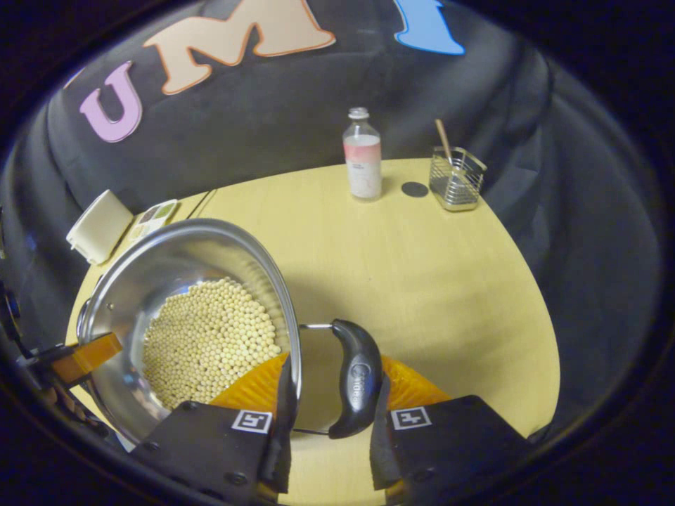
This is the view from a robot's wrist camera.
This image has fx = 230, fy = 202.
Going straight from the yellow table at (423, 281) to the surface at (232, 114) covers 52.8 cm.
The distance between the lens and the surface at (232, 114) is 36.7 cm.
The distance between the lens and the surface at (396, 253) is 33.6 cm.
